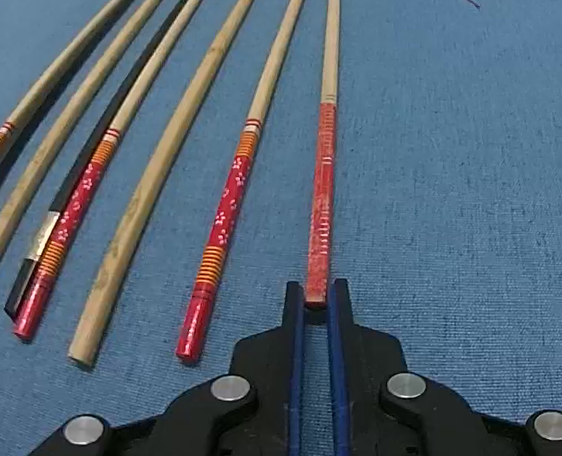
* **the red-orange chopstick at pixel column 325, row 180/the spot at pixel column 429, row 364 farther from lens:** The red-orange chopstick at pixel column 325, row 180.
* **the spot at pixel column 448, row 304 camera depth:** 12.5 cm.
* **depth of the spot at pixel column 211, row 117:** 18.3 cm.
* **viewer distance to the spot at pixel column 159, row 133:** 18.2 cm.
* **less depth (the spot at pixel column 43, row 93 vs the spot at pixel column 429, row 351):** The spot at pixel column 429, row 351.
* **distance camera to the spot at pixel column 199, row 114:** 18.4 cm.
